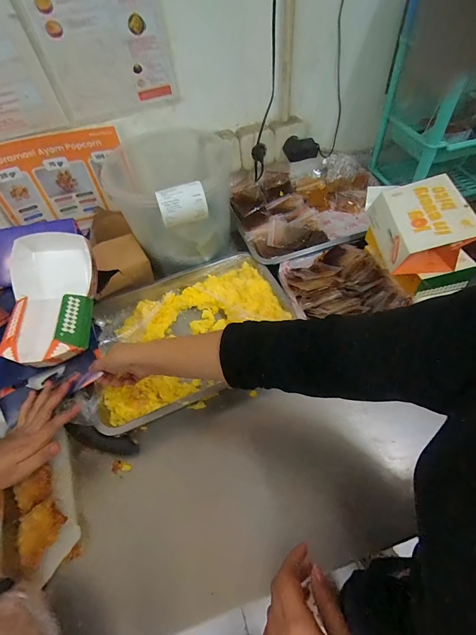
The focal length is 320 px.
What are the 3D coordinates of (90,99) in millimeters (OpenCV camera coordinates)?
(-294, -432, 639)

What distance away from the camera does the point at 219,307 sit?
672 mm

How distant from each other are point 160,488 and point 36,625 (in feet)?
0.757

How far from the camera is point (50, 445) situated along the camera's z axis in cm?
46.6

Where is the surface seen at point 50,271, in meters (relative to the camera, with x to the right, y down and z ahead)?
(-0.350, -0.085, 0.598)

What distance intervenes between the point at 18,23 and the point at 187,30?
0.324 meters

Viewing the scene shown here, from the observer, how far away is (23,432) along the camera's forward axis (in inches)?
18.39

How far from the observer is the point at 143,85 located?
0.649 m

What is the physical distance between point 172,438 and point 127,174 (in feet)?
1.958

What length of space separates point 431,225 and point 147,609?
736 mm

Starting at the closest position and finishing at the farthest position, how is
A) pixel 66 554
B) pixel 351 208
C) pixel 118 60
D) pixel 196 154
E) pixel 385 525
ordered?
pixel 66 554
pixel 385 525
pixel 118 60
pixel 196 154
pixel 351 208

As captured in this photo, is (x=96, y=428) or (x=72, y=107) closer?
(x=96, y=428)

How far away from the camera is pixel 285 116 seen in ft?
2.484

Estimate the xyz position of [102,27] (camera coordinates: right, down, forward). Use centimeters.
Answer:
(-23.6, -50.7, 56.2)

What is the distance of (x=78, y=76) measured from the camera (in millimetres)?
608

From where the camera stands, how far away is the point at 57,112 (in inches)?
25.49

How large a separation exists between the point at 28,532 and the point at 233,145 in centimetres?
77.9

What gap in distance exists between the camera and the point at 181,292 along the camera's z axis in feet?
2.278

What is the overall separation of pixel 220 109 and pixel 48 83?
0.365 metres

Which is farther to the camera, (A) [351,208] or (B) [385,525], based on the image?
(A) [351,208]

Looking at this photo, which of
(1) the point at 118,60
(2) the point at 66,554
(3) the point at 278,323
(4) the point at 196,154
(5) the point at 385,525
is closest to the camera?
(3) the point at 278,323

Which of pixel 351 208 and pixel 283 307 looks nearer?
pixel 283 307

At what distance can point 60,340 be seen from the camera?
0.471 metres
